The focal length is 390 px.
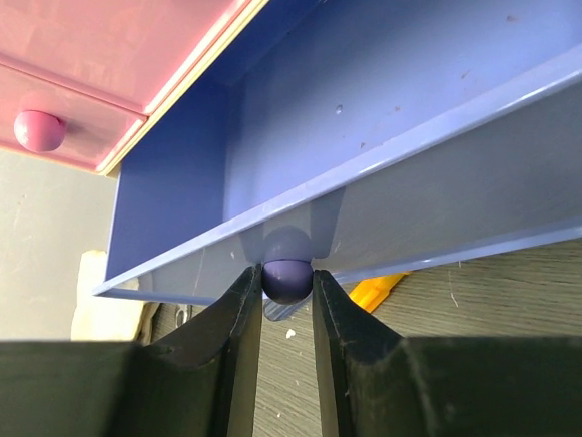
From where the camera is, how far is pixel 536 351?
0.033 metres

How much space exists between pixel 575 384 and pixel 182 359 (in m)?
0.053

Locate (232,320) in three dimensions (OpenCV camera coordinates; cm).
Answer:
(-1.4, 2.4, 9.2)

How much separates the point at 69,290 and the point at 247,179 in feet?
2.301

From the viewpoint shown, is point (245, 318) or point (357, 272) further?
point (357, 272)

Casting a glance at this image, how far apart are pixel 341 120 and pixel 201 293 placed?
0.106 m

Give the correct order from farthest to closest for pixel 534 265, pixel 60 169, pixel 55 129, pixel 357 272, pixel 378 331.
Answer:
pixel 60 169 > pixel 55 129 > pixel 534 265 > pixel 357 272 > pixel 378 331

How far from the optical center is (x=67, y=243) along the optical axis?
77.5cm

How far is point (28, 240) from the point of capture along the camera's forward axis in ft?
2.415

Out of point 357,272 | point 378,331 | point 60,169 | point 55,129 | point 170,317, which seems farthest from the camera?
point 60,169

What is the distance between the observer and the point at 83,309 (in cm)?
63.5

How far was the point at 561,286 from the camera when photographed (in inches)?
6.89

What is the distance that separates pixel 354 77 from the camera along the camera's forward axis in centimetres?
18.9

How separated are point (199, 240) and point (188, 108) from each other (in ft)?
0.524

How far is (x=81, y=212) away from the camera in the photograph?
0.789 m

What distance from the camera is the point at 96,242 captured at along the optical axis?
31.70 inches

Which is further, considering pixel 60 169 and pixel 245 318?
pixel 60 169

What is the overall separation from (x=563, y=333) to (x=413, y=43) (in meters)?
0.142

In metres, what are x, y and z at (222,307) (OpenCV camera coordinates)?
(-0.017, 0.023, 0.101)

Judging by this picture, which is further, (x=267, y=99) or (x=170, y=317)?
(x=170, y=317)

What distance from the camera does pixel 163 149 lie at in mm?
240

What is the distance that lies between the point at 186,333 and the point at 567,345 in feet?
0.229

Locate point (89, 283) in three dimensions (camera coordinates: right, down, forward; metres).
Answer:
(-0.324, 0.104, 0.629)
